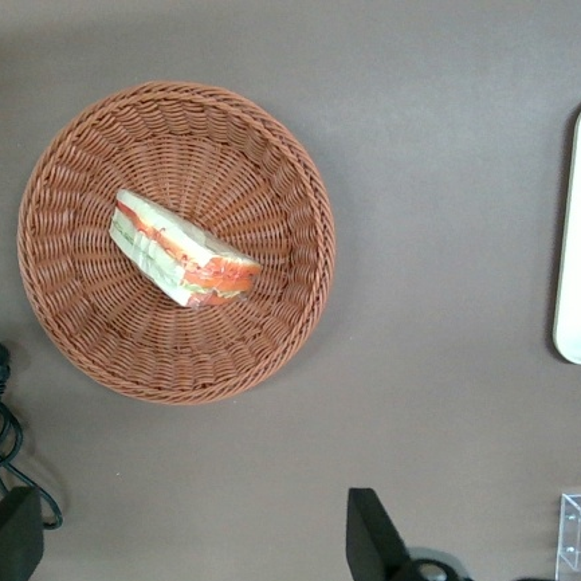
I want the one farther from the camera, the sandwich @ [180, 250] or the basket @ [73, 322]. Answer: I think the basket.
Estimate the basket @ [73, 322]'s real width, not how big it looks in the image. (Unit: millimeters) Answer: 291 mm wide.
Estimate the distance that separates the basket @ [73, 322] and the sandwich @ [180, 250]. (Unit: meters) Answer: Approximately 0.161 m.
